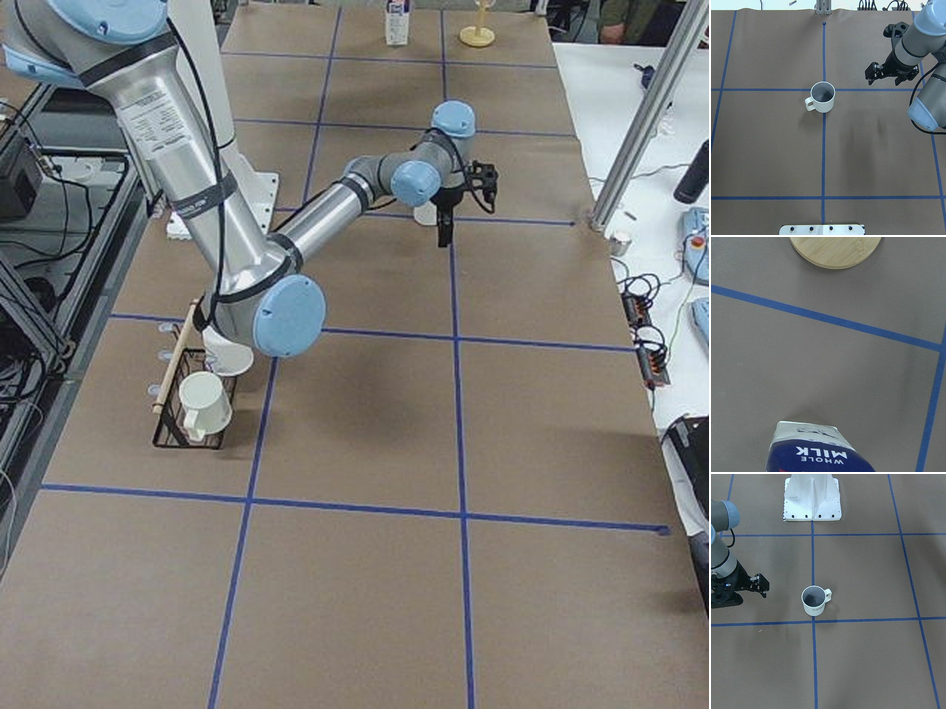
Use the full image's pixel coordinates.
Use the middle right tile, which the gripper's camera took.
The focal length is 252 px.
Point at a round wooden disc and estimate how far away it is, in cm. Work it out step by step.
Pixel: (835, 248)
Opposite edges: (797, 252), (872, 252)
Size in the image = 872 - 797 = 75 px
Physical size: about 9.7 cm
Distance from the camera = focal length * physical size / size in the image = 252 * 9.7 / 75 = 32.6 cm
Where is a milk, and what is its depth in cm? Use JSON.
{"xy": [819, 463], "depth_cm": 17.1}
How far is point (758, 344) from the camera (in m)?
0.319
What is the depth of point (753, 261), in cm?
32.5
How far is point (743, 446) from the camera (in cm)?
31.0
